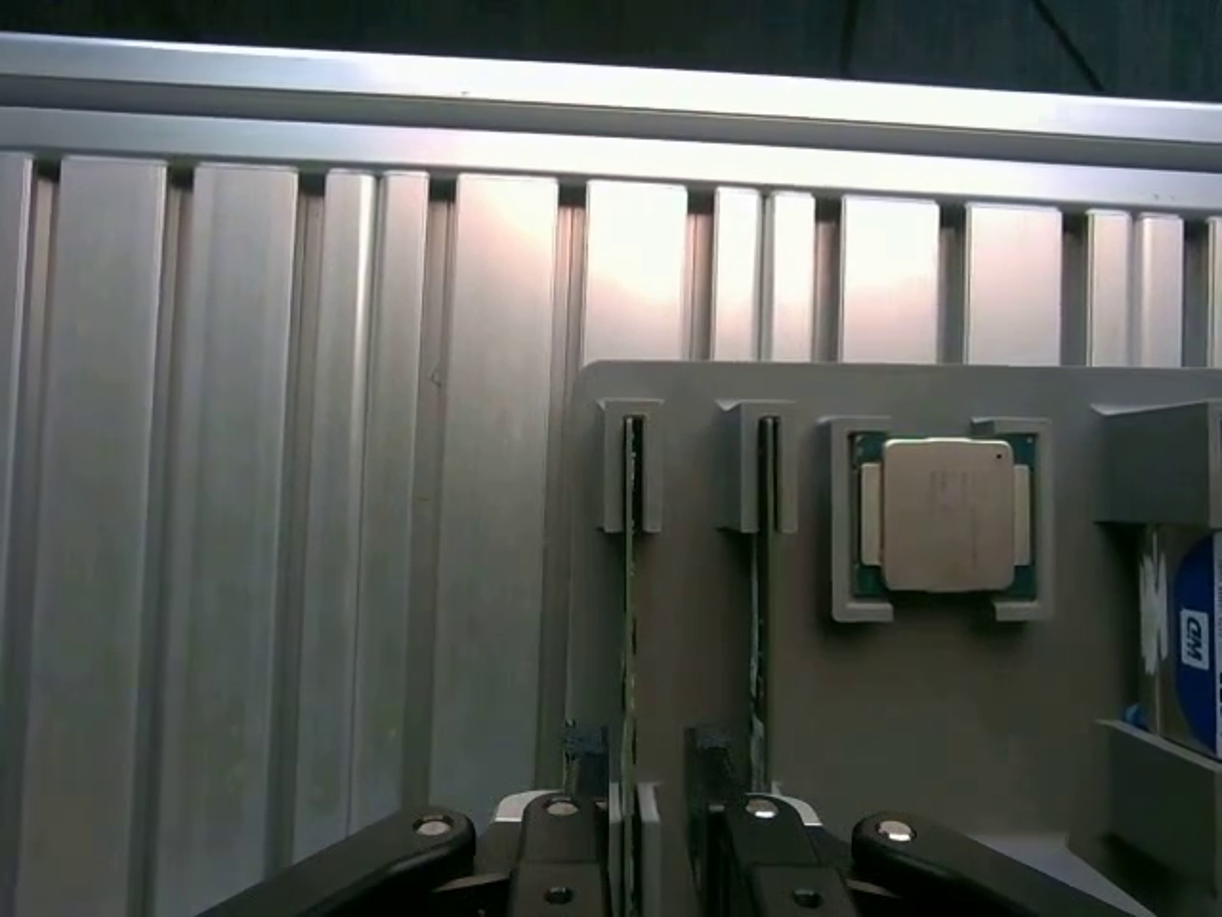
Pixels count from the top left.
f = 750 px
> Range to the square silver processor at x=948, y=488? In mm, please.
210 millimetres.
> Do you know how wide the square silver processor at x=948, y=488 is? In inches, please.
1.5 inches.
